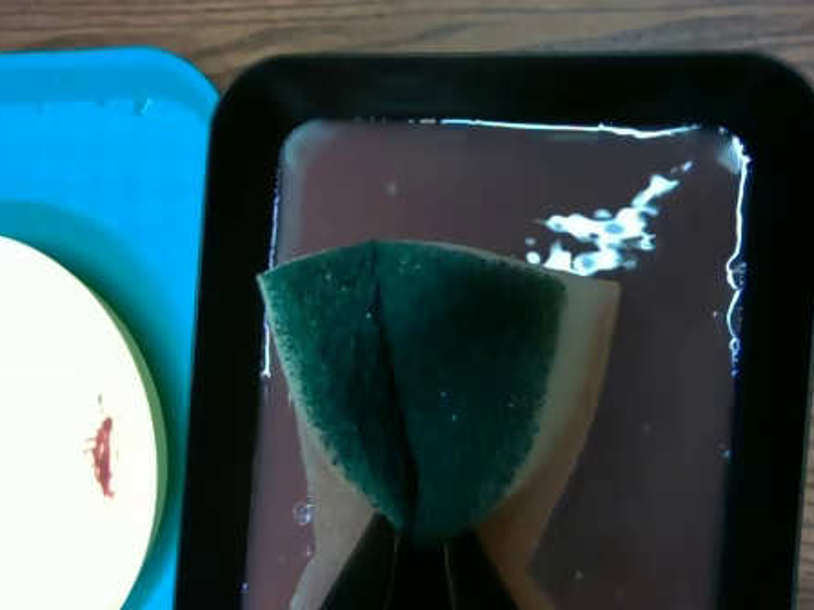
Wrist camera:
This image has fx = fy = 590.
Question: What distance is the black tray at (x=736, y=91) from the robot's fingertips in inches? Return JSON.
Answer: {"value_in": 6.4}

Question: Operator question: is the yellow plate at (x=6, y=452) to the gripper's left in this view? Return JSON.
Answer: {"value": true}

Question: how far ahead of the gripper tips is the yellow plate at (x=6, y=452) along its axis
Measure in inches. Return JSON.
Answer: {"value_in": 5.2}

